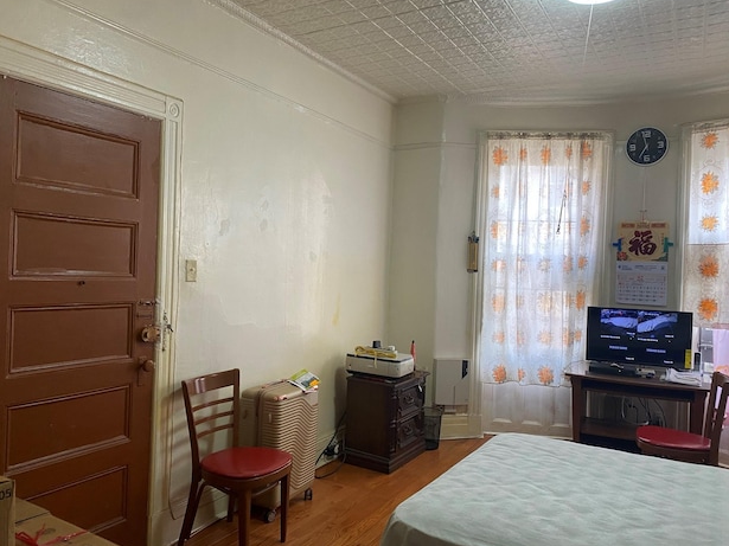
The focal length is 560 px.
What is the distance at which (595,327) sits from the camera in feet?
13.4

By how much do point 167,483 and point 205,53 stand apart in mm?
2144

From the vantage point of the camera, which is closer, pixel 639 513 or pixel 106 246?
pixel 639 513

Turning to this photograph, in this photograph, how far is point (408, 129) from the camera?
4.67 meters

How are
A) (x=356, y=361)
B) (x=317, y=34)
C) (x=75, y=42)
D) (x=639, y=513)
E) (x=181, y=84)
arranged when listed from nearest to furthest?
(x=639, y=513), (x=75, y=42), (x=181, y=84), (x=317, y=34), (x=356, y=361)

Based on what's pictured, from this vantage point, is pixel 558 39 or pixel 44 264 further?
pixel 558 39

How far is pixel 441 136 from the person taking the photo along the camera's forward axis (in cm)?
455

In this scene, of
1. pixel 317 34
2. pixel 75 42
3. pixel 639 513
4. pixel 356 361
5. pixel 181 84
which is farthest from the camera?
pixel 356 361

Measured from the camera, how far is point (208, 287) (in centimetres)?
289

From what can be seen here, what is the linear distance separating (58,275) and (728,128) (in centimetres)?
426

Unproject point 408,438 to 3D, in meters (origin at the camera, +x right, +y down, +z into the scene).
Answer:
(0.31, 1.19, 3.99)

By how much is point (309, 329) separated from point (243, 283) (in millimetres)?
747

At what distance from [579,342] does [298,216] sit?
2403 millimetres

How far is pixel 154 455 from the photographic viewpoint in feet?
8.58

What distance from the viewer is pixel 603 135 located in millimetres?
4355

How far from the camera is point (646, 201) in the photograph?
4255mm

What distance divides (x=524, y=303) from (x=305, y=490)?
2252 mm

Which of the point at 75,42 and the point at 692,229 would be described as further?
the point at 692,229

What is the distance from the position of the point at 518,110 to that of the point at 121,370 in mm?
3561

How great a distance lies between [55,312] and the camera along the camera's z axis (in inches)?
86.1

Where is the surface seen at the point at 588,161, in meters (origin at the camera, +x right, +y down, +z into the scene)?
(1.74, -0.87, 4.36)

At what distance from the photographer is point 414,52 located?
3.59 metres

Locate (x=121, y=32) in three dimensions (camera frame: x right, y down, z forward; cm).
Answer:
(-104, -103, 238)
